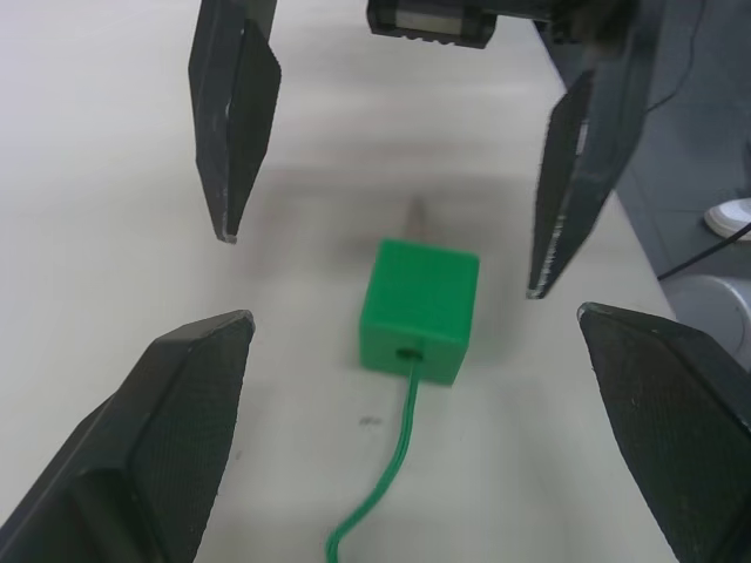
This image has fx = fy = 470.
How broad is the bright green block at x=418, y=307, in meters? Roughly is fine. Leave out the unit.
0.03

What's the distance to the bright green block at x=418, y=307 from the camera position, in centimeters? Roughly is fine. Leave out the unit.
12

